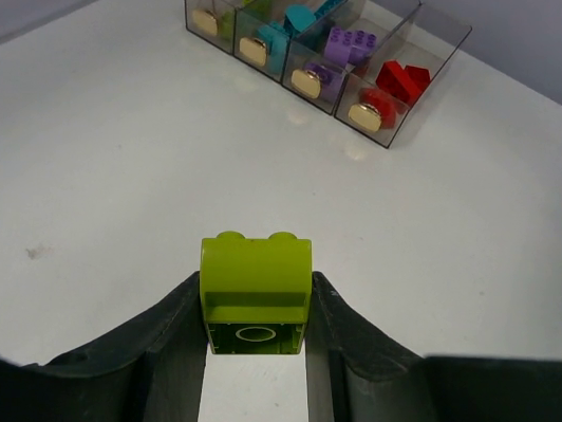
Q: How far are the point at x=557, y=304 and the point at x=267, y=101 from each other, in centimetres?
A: Best guess: 38.5 centimetres.
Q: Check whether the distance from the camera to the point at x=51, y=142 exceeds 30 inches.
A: no
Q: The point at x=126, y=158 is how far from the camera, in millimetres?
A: Around 428 millimetres.
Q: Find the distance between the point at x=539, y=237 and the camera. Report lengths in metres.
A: About 0.462 metres from the camera.
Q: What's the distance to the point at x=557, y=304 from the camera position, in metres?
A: The point at x=557, y=304 sits about 0.416 metres away.
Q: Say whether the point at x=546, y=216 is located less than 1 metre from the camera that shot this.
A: yes
